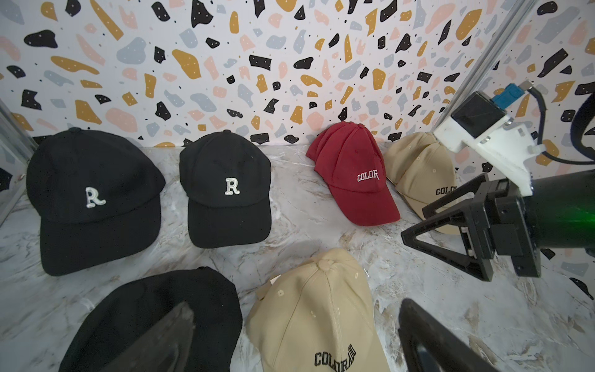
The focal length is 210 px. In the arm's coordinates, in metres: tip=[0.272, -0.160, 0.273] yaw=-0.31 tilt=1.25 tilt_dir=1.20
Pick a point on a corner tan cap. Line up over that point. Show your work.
Corner tan cap: at (310, 329)
Going straight down, the gripper lands: below the picture
Offset right in the picture ≈ 0.055 m
Offset up in the picture ≈ 0.038 m
Picture right, in the arm's axes = (cos(yaw), sin(yaw)) = (cos(-0.31), sin(-0.31)) = (0.952, -0.305)
Picture up, in the arm's axes = (-sin(yaw), cos(yaw)) = (0.305, 0.952)
Move = offset right · picture right + offset up · picture up = 0.055 · (0.952, -0.305) + 0.038 · (0.305, 0.952) = (0.064, 0.019) m
Goal = tip + move = (0.272, -0.160) + (0.064, 0.019) = (0.336, -0.141) m
Length of the move = √(0.064² + 0.019²) = 0.067 m
Lined up before the move (within 0.02 m)? 0.067 ≥ 0.02, so no
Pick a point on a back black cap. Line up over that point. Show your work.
Back black cap: at (135, 306)
Going straight down, the gripper lands: below the picture
Offset right in the picture ≈ -0.141 m
Offset up in the picture ≈ 0.044 m
Picture right, in the arm's axes = (cos(yaw), sin(yaw)) = (cos(-0.31), sin(-0.31)) = (0.952, -0.305)
Picture up, in the arm's axes = (-sin(yaw), cos(yaw)) = (0.305, 0.952)
Move = offset right · picture right + offset up · picture up = -0.141 · (0.952, -0.305) + 0.044 · (0.305, 0.952) = (-0.121, 0.085) m
Goal = tip + move = (0.272, -0.160) + (-0.121, 0.085) = (0.151, -0.075) m
Length of the move = √((-0.121)² + 0.085²) = 0.148 m
Lined up before the move (within 0.02 m)? 0.148 ≥ 0.02, so no
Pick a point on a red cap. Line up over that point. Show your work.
Red cap: at (344, 150)
Going straight down, the gripper lands: below the picture
Offset right in the picture ≈ 0.152 m
Offset up in the picture ≈ 0.385 m
Picture right, in the arm's axes = (cos(yaw), sin(yaw)) = (cos(-0.31), sin(-0.31)) = (0.952, -0.305)
Picture up, in the arm's axes = (-sin(yaw), cos(yaw)) = (0.305, 0.952)
Move = offset right · picture right + offset up · picture up = 0.152 · (0.952, -0.305) + 0.385 · (0.305, 0.952) = (0.262, 0.320) m
Goal = tip + move = (0.272, -0.160) + (0.262, 0.320) = (0.534, 0.160) m
Length of the move = √(0.262² + 0.320²) = 0.414 m
Lined up before the move (within 0.02 m)? 0.414 ≥ 0.02, so no
